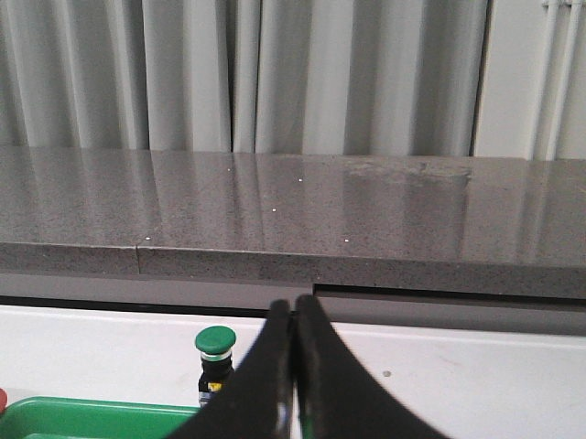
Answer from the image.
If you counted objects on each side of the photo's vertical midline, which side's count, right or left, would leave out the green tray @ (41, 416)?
right

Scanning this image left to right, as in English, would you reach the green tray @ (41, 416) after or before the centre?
before

